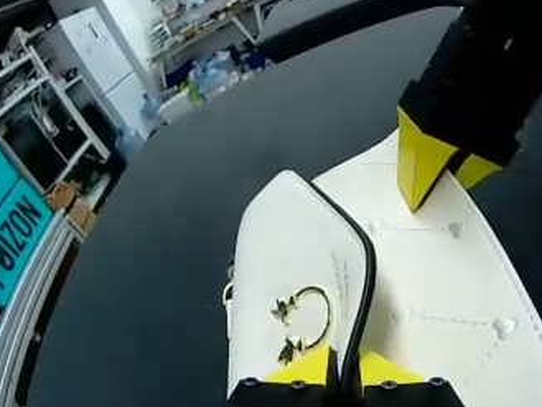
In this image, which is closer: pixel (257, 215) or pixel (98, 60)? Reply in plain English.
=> Looks like pixel (257, 215).
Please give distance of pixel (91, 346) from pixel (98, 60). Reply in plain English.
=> That's roughly 448.3cm.
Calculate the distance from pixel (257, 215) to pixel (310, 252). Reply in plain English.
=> Roughly 6.0cm.
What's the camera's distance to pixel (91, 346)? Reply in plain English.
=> Maybe 30.7cm.
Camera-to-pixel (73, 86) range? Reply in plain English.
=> Roughly 353.8cm from the viewpoint.
